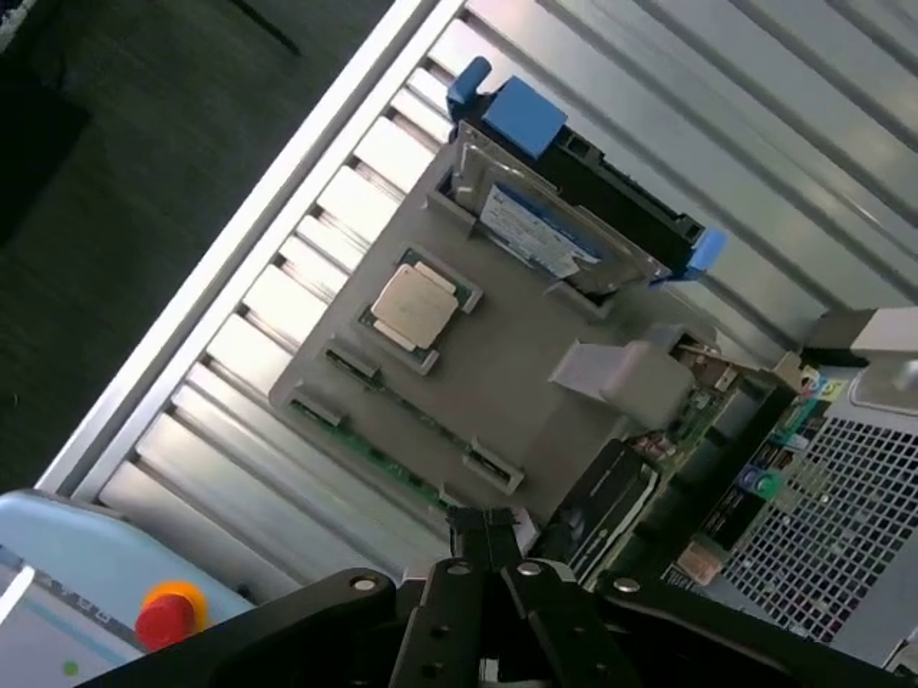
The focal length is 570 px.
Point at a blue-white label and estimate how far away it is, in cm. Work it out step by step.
Location: (518, 222)
Edge pixels: (487, 201), (578, 268)
Span in pixels = √((578 - 487)² + (268 - 201)²) = 113 px
Real span ≈ 5.8 cm
Distance = focal length × real span / span in pixels = 570 × 5.8 / 113 = 29.3 cm
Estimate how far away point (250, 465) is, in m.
0.370
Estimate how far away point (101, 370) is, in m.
1.185
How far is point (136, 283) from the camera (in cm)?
118.5
